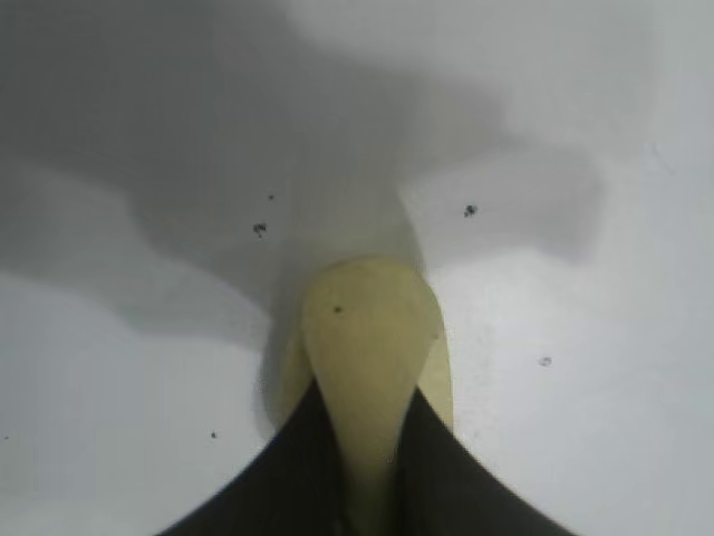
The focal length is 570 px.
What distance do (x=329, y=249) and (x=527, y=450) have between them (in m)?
0.070

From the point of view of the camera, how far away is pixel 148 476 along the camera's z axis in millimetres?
142

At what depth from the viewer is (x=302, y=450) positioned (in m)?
0.084

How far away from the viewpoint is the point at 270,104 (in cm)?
11.6

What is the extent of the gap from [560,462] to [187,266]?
101 millimetres

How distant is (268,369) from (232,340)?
0.035ft

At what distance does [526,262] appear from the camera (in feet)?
0.410

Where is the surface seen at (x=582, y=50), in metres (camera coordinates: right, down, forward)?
(0.044, -0.040, 0.113)

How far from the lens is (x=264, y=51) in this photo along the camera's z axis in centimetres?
11.3

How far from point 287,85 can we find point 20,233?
0.065 metres

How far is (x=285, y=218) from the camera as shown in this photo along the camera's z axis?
0.121 m

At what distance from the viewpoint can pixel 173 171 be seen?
119 millimetres

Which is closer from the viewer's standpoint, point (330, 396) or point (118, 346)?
point (330, 396)

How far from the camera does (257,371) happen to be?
133 millimetres

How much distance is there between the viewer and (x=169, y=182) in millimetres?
120

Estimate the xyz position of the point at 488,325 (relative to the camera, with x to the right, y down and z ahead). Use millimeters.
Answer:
(29, 16, 129)

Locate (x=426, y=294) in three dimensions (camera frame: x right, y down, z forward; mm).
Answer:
(14, 8, 124)

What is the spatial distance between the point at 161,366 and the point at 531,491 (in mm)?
95

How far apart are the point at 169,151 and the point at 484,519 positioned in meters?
0.091

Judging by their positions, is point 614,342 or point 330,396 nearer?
point 330,396
